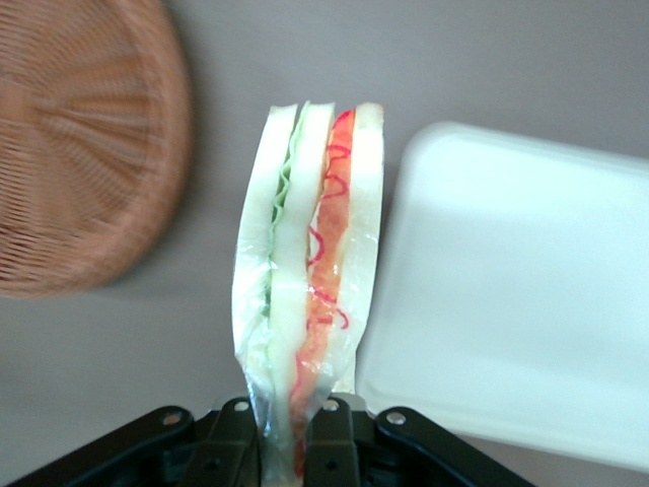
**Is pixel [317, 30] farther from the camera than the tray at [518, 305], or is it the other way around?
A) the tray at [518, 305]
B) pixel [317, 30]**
A

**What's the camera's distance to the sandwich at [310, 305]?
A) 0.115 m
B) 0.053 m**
A

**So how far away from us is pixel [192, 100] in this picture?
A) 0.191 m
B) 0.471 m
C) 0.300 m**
C

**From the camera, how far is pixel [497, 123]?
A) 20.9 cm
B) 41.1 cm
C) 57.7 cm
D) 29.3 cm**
D

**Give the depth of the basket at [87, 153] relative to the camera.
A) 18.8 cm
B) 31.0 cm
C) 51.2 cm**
B

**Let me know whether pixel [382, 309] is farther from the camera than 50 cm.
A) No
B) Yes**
A

